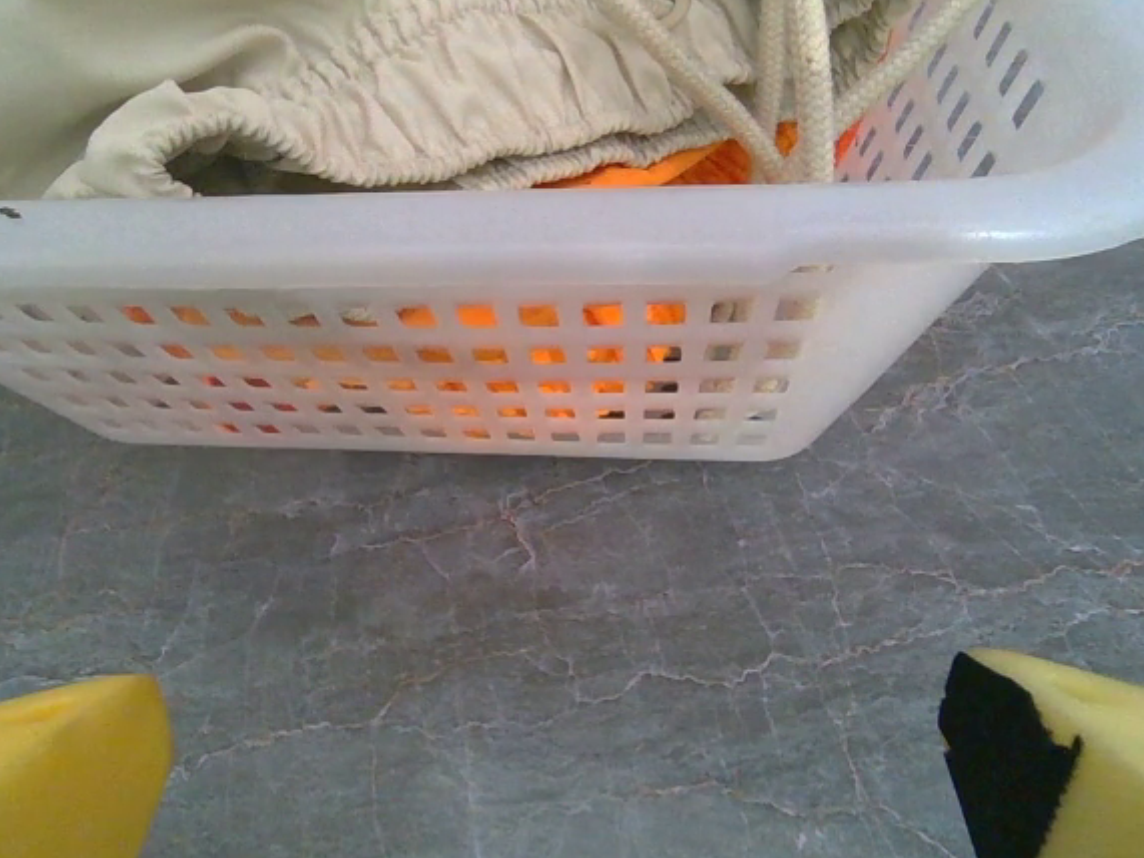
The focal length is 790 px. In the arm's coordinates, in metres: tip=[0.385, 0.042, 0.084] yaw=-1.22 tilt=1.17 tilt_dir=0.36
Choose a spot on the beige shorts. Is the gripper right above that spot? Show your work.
Beige shorts: at (311, 41)
Spot straight below the gripper: (572, 838)
Gap right in the picture ≈ -0.043 m
Gap up in the picture ≈ 0.114 m
Picture right, in the arm's axes = (cos(yaw), sin(yaw)) = (cos(-1.22), sin(-1.22)) = (0.344, -0.939)
Picture up, in the arm's axes = (-sin(yaw), cos(yaw)) = (0.939, 0.344)
Move = gap right × picture right + gap up × picture up = -0.043 × (0.344, -0.939) + 0.114 × (0.939, 0.344) = (0.092, 0.080) m
Goal = tip + move = (0.385, 0.042) + (0.092, 0.080) = (0.477, 0.122) m
Length of the move = √(0.092² + 0.080²) = 0.122 m
Lined up (within 0.02 m)? 0.122 ≥ 0.02, so no
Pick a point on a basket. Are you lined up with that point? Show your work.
Basket: at (511, 251)
Spot straight below the gripper: (572, 838)
Gap right in the picture ≈ -0.002 m
Gap up in the picture ≈ 0.046 m
Picture right, in the arm's axes = (cos(yaw), sin(yaw)) = (cos(-1.22), sin(-1.22)) = (0.344, -0.939)
Picture up, in the arm's axes = (-sin(yaw), cos(yaw)) = (0.939, 0.344)
Move = gap right × picture right + gap up × picture up = -0.002 × (0.344, -0.939) + 0.046 × (0.939, 0.344) = (0.043, 0.018) m
Goal = tip + move = (0.385, 0.042) + (0.043, 0.018) = (0.428, 0.060) m
Length of the move = √(0.043² + 0.018²) = 0.047 m
Lined up (within 0.02 m)? 0.047 ≥ 0.02, so no
